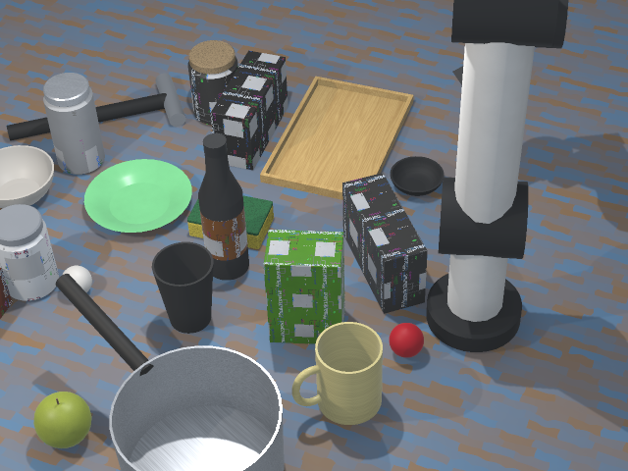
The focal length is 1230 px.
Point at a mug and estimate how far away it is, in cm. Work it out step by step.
Location: (341, 388)
Opposite edges: (325, 416), (370, 328)
Span in the image = sqrt((370 - 325)^2 + (416 - 328)^2) = 99 px
True span: about 12.8 cm
Distance = focal length * true span / span in the image = 1230 * 12.8 / 99 = 159.0 cm
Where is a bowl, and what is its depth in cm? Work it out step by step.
Location: (416, 176)
Opposite edges: (391, 176), (444, 176)
Span in the image = 444 - 391 = 53 px
True span: about 7.9 cm
Distance = focal length * true span / span in the image = 1230 * 7.9 / 53 = 183.3 cm
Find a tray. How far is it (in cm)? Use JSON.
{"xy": [337, 136], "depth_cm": 193.3}
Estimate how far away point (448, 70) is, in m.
2.051
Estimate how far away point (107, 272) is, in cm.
174.2
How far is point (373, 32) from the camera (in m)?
2.132
